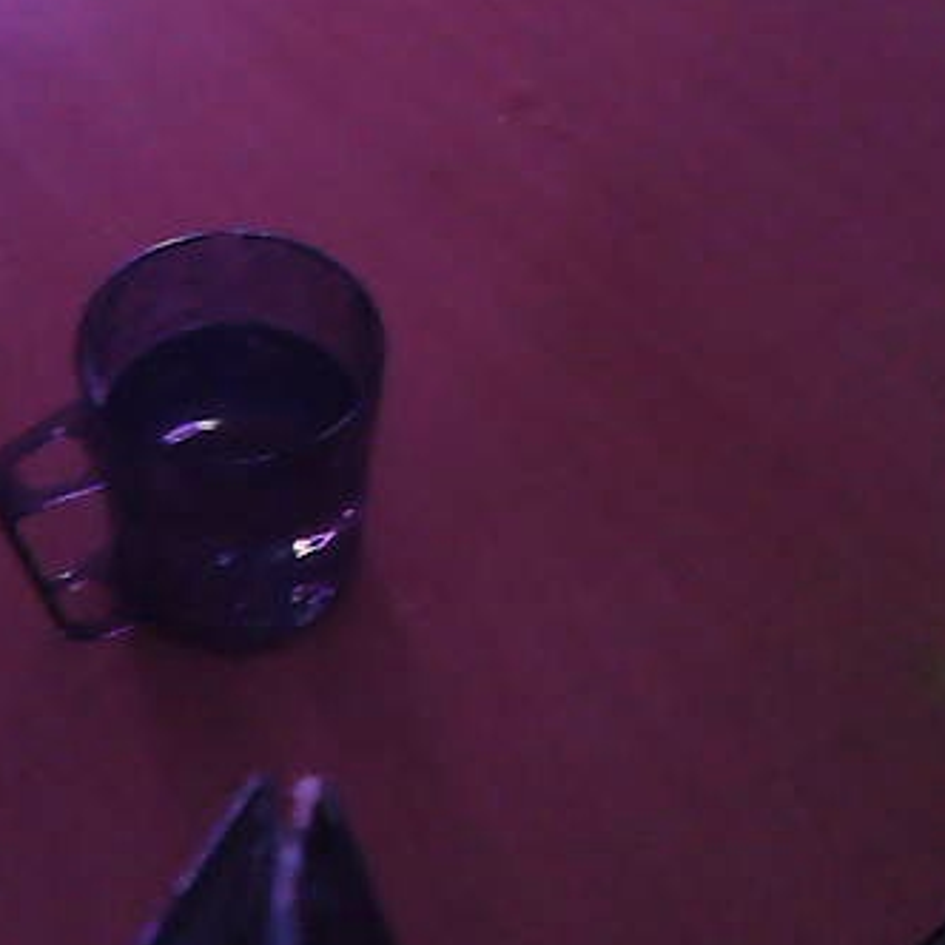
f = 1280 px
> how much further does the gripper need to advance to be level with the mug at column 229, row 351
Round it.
It's 0.15 m.
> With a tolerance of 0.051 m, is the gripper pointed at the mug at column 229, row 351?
Yes.
